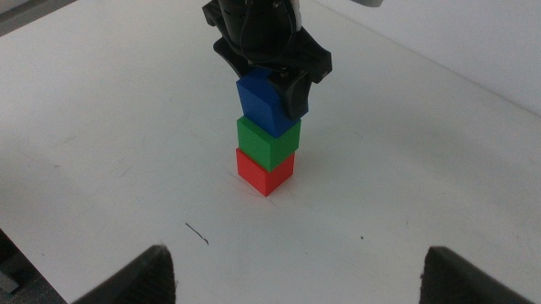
Q1. Fingertips to the small matte bright-red cube at column 264, row 180: how far?
A1. 366 mm away.

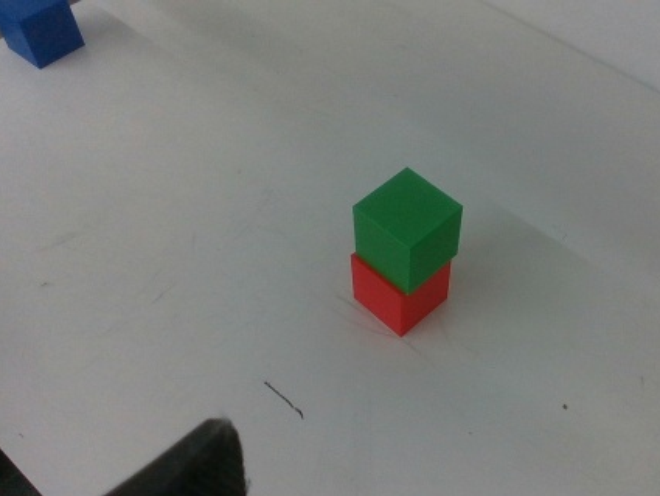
Q2. Fingertips to the green cube at column 409, row 216: how far?
A2. 325 mm away.

